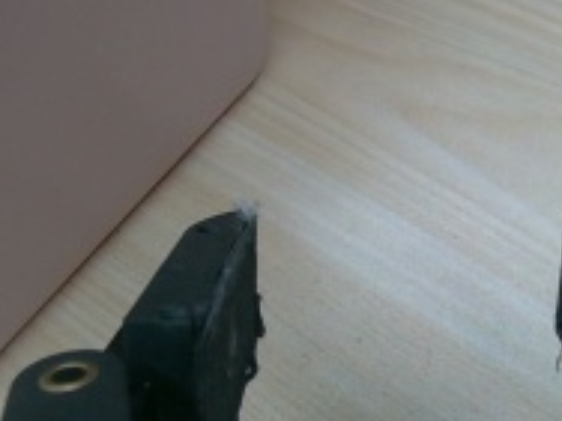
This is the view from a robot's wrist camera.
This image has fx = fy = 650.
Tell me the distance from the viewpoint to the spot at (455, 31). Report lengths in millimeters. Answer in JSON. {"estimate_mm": 206}
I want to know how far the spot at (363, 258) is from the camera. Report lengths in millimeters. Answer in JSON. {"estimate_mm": 168}
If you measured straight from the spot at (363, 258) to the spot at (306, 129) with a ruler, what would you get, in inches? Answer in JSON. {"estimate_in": 1.8}
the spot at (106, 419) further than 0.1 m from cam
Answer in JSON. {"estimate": false}
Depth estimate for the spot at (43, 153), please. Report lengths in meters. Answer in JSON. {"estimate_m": 0.147}
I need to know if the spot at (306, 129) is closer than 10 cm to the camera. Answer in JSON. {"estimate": false}
